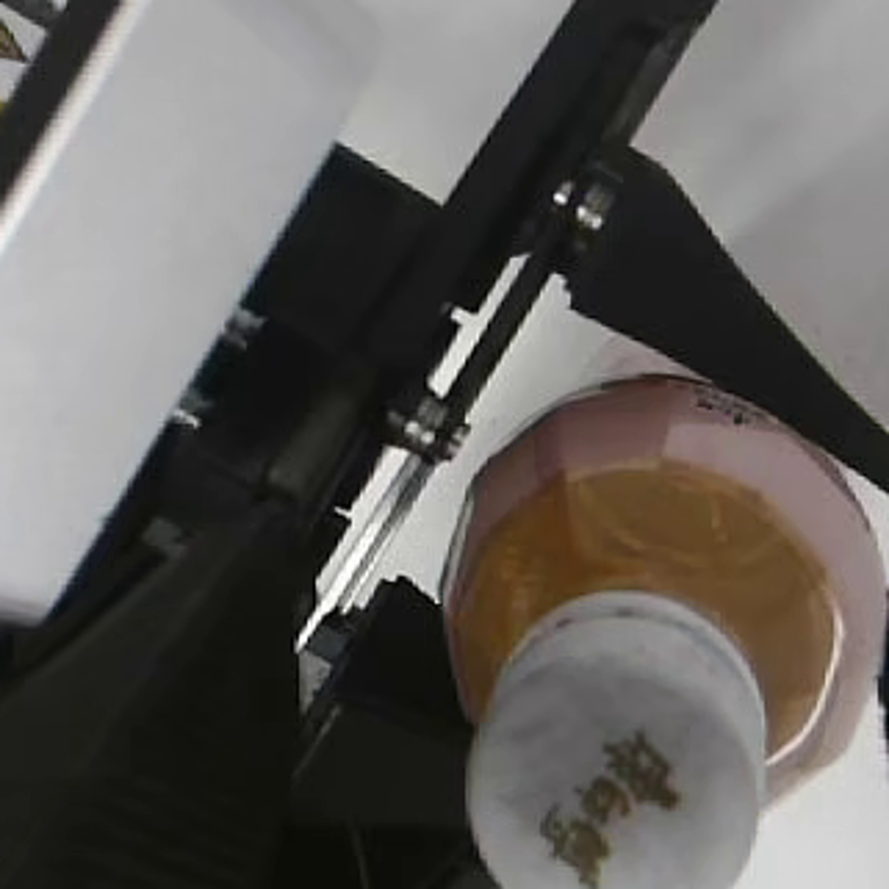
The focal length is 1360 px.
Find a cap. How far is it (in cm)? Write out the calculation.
Pixel: (616, 782)
Edge pixels: (484, 722), (757, 813)
Apparent size = sqrt((757 - 484)^2 + (813 - 722)^2) = 288 px
Actual size: about 2.8 cm
Distance from the camera = focal length * actual size / apparent size = 1360 * 2.8 / 288 = 13.2 cm
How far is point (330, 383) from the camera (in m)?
0.17
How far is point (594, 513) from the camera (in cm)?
17.4
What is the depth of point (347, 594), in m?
0.21
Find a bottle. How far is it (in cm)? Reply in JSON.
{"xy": [616, 702], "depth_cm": 13.3}
